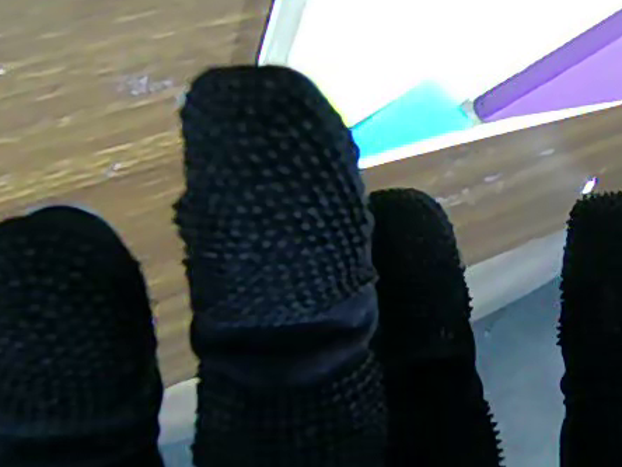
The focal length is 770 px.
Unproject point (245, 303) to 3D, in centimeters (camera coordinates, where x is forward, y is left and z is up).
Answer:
(7.1, 0.6, -0.6)

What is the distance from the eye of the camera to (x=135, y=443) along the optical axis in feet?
0.272

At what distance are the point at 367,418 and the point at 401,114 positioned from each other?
156 millimetres

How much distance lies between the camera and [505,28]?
202 millimetres

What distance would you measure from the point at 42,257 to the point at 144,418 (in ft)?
0.067

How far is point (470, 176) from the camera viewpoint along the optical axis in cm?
33.0

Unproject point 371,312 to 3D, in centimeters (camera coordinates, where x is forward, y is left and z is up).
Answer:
(7.5, -0.6, -0.8)

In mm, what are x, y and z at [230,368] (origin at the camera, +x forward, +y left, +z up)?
(73, 7, -13)

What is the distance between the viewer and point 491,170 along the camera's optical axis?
33.9 cm

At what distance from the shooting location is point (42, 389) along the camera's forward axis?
7.7cm

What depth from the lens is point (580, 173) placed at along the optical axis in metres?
0.405

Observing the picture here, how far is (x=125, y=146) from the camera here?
20.3 centimetres

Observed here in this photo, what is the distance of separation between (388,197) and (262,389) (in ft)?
0.146

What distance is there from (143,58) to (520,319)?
410 millimetres

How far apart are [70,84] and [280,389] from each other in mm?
122

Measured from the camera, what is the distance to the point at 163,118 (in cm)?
20.0

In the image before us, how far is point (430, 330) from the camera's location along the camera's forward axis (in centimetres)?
10.5
